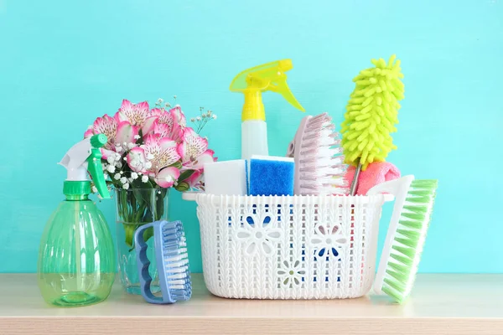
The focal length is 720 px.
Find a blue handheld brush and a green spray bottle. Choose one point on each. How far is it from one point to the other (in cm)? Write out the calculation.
Blue handheld brush: at (165, 262), depth ~ 101.5 cm
Green spray bottle: at (78, 234), depth ~ 102.2 cm
Offset in the image plane ~ 13.1 cm
Depth offset = 102.2 - 101.5 = 0.7 cm
Total distance = sqrt(offset in the image plane**2 + depth offset**2) = sqrt(13.1**2 + 0.7**2) = 13.1 cm
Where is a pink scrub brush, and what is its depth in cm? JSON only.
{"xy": [318, 157], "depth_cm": 106.1}
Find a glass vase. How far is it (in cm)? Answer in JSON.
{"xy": [127, 227], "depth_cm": 110.5}
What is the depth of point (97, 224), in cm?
103.9
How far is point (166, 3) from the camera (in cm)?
129.9
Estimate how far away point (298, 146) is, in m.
1.074
